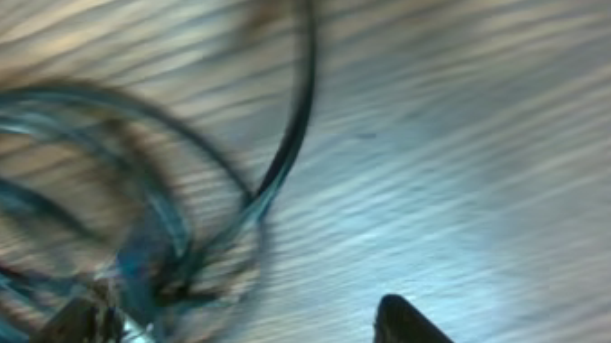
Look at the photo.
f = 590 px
Q: how far away is the point at x=344, y=40 from the camera in this shot
Use mm. Use a full sentence.
A: Seen from the camera, the point at x=344, y=40 lies at a depth of 172 mm.
Q: Where along the depth axis is the point at x=136, y=250, counting from the camera (mm)? Use a full sentence.
A: The camera is separated from the point at x=136, y=250 by 212 mm.
Q: How much more remote from the camera is the point at x=91, y=233 than the point at x=608, y=26 (mm)? Use a full sentence.
A: The point at x=91, y=233 is more remote from the camera than the point at x=608, y=26 by 42 mm.
Q: What distance is the point at x=38, y=318 from the camera at (mm)? Use a full sentence.
A: Measured from the camera, the point at x=38, y=318 is 232 mm away.
